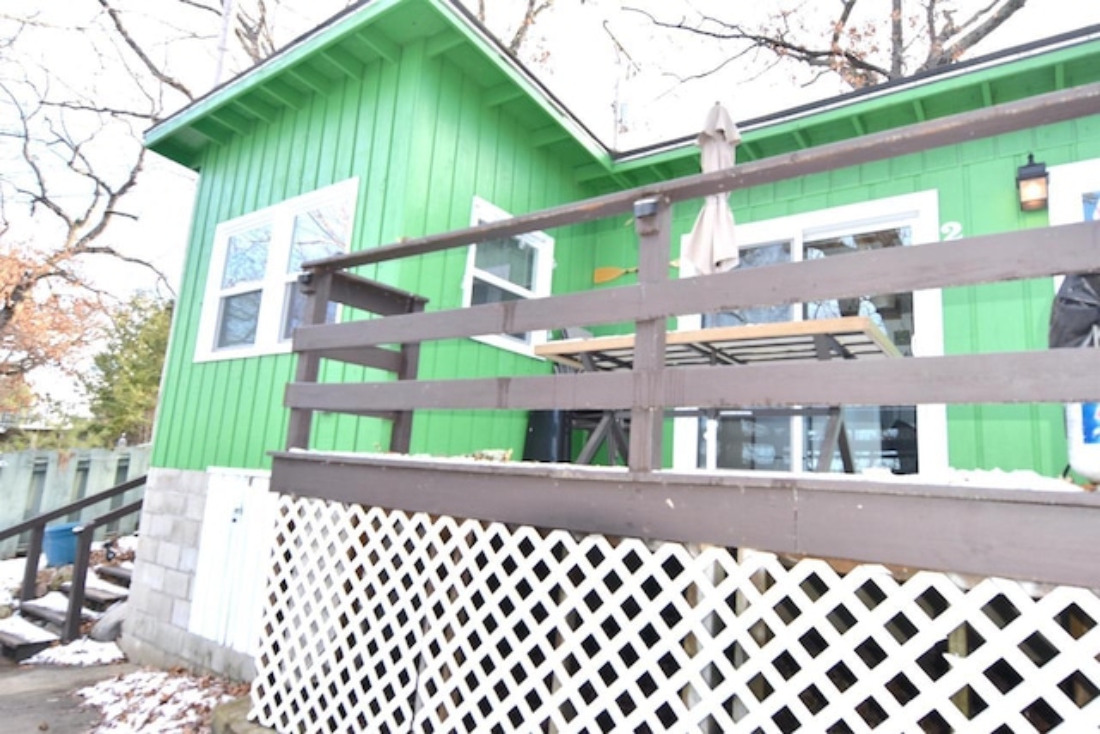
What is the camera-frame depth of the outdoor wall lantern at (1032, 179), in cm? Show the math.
Edge pixels: (1030, 153), (1030, 212)
Actual size across the view ≈ 35.5 cm
Size in the image = 212 − 153 = 59 px
Focal length ≈ 620 px
Depth = focal length × actual size / size in the image = 620 × 35.5 / 59 = 373.1 cm
